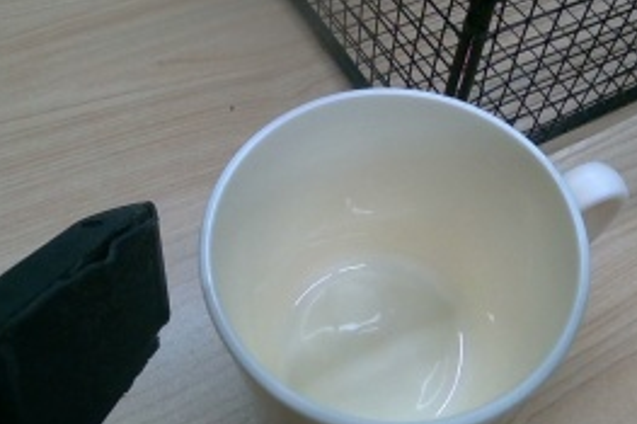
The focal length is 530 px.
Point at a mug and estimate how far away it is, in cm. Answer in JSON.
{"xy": [398, 231], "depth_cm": 17.3}
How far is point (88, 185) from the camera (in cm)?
21.5
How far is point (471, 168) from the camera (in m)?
0.139
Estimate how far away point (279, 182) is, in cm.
13.4
